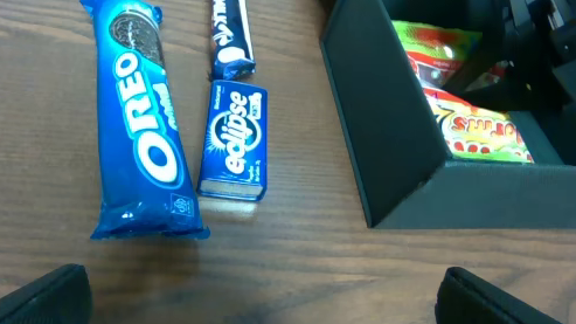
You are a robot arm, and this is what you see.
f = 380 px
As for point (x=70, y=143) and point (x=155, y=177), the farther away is point (x=70, y=143).
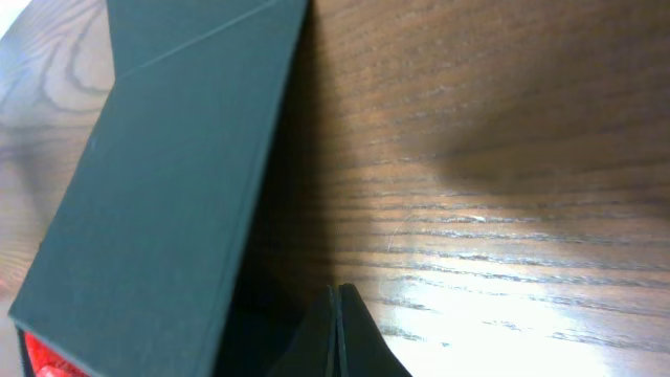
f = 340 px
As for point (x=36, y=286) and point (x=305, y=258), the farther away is point (x=36, y=286).
